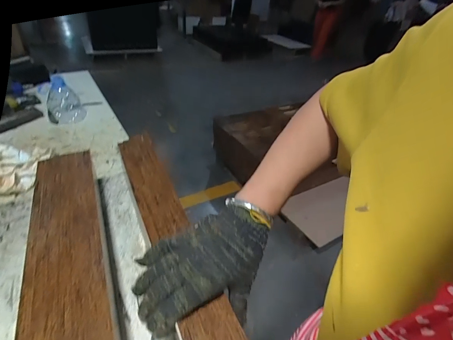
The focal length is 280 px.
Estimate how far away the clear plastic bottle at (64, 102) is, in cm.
84.1
